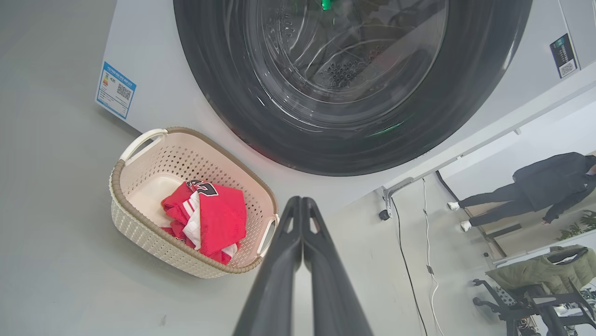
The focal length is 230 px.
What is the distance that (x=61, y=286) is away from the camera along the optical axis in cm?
31.1

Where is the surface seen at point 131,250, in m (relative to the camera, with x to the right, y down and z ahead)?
(-0.300, 0.127, 0.401)

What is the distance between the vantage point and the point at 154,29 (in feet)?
1.235

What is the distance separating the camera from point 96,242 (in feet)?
1.199

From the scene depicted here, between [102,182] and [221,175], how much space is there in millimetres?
219

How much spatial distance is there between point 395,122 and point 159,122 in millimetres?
482

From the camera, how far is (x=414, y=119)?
0.377 meters

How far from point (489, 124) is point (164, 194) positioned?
0.640m

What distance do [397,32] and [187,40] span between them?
1.079 ft

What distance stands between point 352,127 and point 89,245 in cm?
48.7

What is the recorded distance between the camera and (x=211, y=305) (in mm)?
477

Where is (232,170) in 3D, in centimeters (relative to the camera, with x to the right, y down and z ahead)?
(-14.8, -2.1, 51.4)

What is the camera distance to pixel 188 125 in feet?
1.589

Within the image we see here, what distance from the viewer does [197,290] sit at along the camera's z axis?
46.7cm

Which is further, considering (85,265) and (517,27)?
(85,265)

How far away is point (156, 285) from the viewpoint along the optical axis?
41.2cm

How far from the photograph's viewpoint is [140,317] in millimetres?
374

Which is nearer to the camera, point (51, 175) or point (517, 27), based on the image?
point (517, 27)

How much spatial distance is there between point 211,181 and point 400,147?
16.46 inches

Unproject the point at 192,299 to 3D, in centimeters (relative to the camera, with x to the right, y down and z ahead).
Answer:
(-21.2, 24.1, 45.1)

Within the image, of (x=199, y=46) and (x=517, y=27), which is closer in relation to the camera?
(x=517, y=27)
